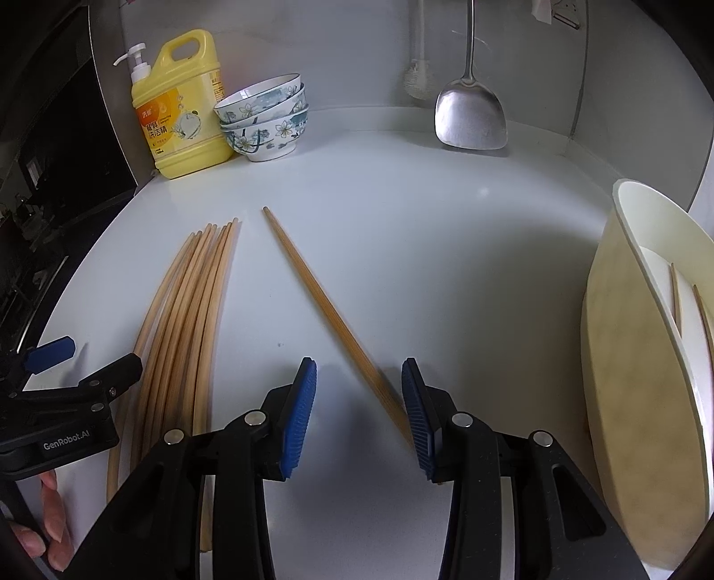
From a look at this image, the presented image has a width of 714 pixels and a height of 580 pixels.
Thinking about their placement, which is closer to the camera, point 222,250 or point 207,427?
point 207,427

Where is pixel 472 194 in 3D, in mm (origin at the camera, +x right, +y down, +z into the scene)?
(108, -104, 228)

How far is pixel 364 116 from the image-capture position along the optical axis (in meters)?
0.332

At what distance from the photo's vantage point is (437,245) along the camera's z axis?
18.5cm

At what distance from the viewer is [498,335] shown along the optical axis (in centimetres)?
13.9

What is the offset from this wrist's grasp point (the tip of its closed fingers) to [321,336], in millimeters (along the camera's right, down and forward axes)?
(-21, -19, 17)

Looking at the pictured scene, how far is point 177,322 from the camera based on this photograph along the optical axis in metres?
0.152

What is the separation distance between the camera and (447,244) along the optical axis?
0.607ft

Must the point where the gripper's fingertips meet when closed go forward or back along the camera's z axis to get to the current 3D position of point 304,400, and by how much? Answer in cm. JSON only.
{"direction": "back", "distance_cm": 3.2}

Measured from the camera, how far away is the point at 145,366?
13.6 cm

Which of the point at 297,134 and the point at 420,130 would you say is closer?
the point at 297,134

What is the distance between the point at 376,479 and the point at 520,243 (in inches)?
7.48

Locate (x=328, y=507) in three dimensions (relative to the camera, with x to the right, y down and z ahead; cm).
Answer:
(-1.3, 8.6, 9.3)

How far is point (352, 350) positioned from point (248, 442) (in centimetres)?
8.0

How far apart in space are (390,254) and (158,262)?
20.5cm

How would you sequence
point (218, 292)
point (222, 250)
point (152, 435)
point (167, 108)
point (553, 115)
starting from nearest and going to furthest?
point (152, 435)
point (218, 292)
point (222, 250)
point (167, 108)
point (553, 115)

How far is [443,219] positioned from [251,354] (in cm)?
17.0

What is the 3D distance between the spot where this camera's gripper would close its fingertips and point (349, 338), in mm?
24

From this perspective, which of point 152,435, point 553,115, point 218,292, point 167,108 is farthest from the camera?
point 553,115

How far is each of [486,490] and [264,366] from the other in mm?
120

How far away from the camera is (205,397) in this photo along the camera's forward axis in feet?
0.406

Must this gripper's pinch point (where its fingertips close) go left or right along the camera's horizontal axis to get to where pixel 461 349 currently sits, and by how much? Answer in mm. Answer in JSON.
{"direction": "right", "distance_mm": 53}

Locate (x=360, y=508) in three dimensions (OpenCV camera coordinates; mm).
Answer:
(1, 86, 92)

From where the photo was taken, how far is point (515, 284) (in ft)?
0.526

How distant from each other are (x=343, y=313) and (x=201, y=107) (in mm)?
343

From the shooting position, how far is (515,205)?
21.8 centimetres

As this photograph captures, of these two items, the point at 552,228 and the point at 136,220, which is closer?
the point at 552,228
